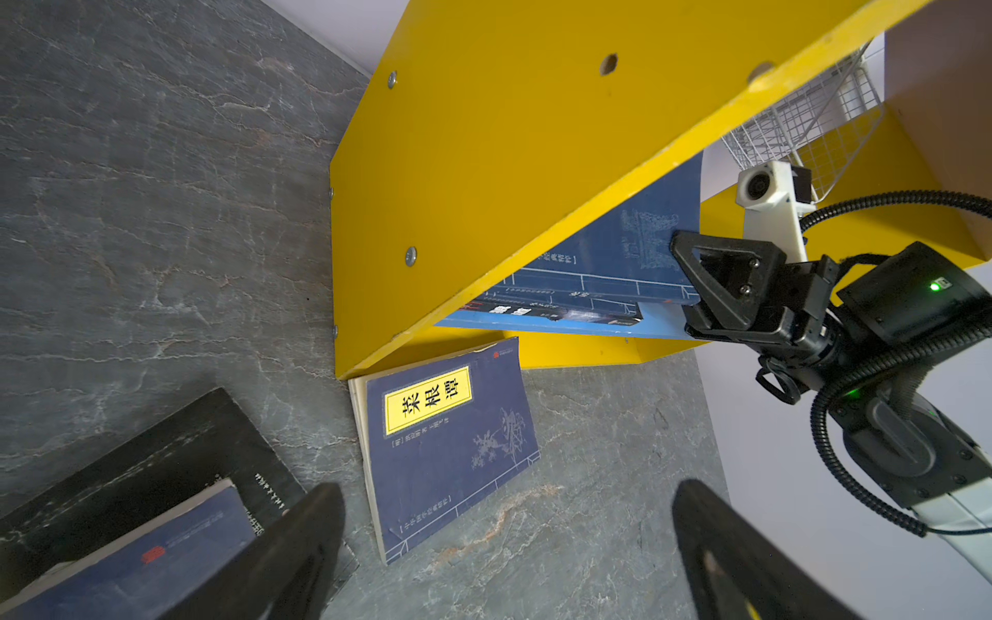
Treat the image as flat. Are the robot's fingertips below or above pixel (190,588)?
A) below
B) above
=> B
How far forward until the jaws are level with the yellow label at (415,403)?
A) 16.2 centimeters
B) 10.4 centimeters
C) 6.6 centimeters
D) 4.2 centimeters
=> A
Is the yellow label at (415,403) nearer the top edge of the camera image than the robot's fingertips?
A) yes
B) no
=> A
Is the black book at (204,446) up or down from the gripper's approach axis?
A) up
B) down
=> B
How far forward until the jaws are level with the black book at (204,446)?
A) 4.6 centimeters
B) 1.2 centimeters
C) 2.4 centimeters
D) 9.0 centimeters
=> D
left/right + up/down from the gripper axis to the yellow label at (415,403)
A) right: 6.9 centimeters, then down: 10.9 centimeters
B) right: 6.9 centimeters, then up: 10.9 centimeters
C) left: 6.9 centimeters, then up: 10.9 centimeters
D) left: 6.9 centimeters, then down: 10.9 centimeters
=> D
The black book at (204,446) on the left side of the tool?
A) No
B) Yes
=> B
